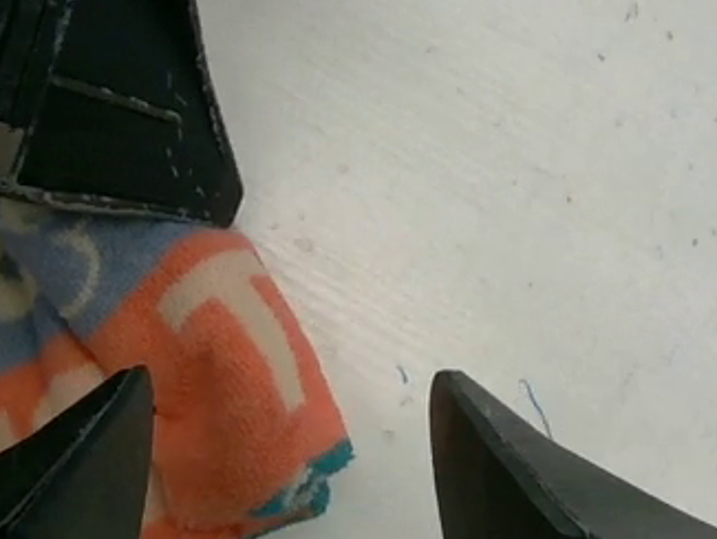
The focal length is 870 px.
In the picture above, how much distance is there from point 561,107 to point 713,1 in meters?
0.069

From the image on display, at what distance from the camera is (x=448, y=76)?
264 millimetres

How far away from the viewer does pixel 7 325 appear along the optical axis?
0.209 m

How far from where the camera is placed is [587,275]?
27.0 centimetres

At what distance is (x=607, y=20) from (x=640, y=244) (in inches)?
2.82

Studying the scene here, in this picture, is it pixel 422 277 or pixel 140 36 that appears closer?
pixel 140 36

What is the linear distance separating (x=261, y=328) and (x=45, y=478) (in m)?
0.108

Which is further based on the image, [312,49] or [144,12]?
[312,49]

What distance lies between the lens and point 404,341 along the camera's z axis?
0.825 ft

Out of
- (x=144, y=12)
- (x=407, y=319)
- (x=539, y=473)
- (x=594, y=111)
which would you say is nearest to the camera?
(x=539, y=473)

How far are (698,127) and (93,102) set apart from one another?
19.8cm

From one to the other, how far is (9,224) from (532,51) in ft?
0.540

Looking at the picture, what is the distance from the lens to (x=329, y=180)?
25.0 cm

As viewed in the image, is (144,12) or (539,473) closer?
(539,473)

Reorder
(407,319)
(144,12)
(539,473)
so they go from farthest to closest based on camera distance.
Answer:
(407,319) → (144,12) → (539,473)

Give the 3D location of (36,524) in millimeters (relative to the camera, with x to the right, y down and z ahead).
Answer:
(-32, 25, 82)

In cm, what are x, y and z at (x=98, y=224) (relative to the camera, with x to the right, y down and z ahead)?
(-6.0, -1.0, 19.5)

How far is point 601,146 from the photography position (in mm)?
276

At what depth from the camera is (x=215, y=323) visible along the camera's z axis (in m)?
0.194

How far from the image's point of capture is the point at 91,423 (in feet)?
0.368

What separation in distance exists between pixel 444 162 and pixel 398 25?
43 millimetres

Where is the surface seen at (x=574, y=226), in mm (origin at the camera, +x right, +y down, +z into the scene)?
(65, -13, 270)

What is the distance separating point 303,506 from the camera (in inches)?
8.09
